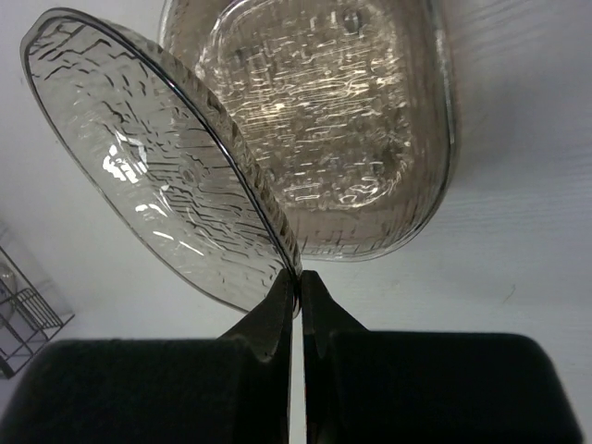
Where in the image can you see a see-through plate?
[157,157]

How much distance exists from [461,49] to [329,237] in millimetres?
111

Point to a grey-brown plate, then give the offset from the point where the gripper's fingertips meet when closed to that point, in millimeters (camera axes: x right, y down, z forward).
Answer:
(324, 120), offset (13, -74, 28)

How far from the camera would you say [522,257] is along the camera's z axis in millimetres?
167

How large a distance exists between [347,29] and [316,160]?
0.063m

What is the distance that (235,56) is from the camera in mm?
184

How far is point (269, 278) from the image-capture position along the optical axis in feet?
0.542

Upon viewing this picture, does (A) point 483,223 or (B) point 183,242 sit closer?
(A) point 483,223

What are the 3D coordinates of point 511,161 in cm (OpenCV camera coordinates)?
(8.8, -2.6, 15.0)

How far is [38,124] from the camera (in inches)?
13.52

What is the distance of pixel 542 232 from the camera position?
6.20 inches

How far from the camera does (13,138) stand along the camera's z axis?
386 mm

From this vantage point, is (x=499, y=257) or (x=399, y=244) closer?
(x=499, y=257)

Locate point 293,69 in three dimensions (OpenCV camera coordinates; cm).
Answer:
(-0.3, -7.3, 17.2)

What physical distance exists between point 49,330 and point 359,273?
0.725 meters

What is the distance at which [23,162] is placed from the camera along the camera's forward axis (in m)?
0.404

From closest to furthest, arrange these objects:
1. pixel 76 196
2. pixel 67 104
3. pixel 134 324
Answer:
1. pixel 67 104
2. pixel 76 196
3. pixel 134 324

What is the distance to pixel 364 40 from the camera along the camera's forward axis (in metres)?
0.151

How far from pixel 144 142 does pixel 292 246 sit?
0.275ft
